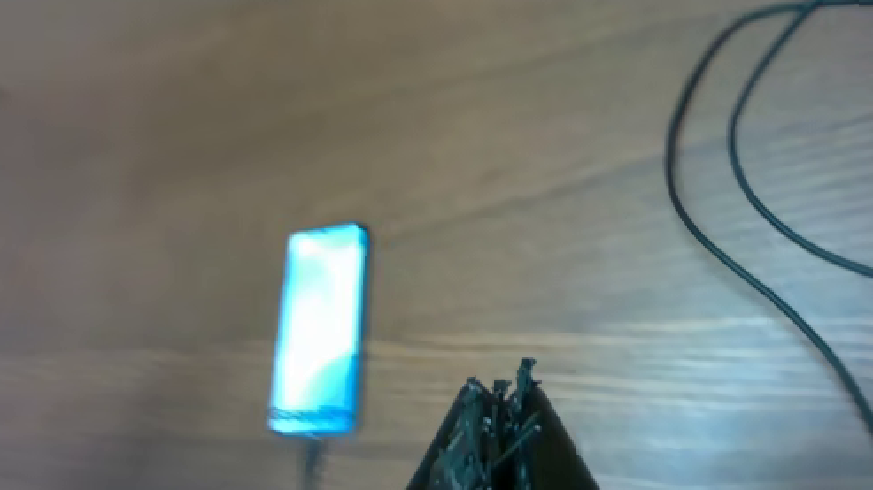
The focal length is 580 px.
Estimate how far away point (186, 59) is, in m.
0.644
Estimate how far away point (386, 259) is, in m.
0.448
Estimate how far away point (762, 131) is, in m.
0.369
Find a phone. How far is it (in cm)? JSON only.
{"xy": [316, 386], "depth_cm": 42.5}
